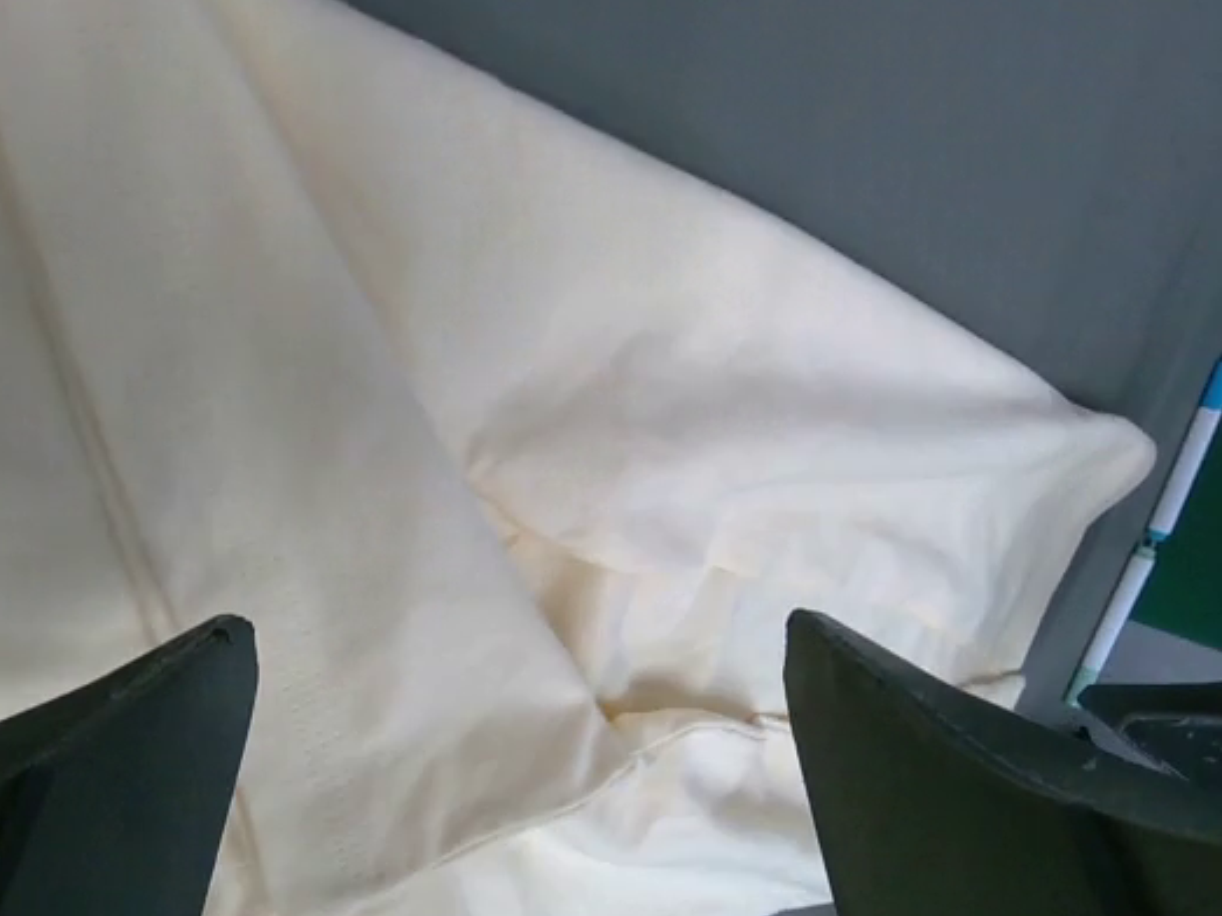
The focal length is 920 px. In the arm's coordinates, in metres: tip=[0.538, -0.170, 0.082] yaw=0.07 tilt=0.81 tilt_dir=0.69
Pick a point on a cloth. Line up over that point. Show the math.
Cloth: pixel (183, 300)
Spot straight below the gripper: (374, 545)
Error right in the image ≈ -0.029 m
Error up in the image ≈ 0.052 m
Image right, in the arm's axes = (cos(yaw), sin(yaw)) = (cos(0.07), sin(0.07)) = (0.998, 0.070)
Image up, in the arm's axes = (-sin(yaw), cos(yaw)) = (-0.070, 0.998)
Move = error right × image right + error up × image up = -0.029 × (0.998, 0.070) + 0.052 × (-0.070, 0.998) = (-0.033, 0.050) m
Target = tip + move = (0.538, -0.170) + (-0.033, 0.050) = (0.505, -0.120) m
Distance to move = √((-0.033)² + 0.050²) = 0.060 m
Lined up already (within 0.02 m)? 0.060 ≥ 0.02, so no
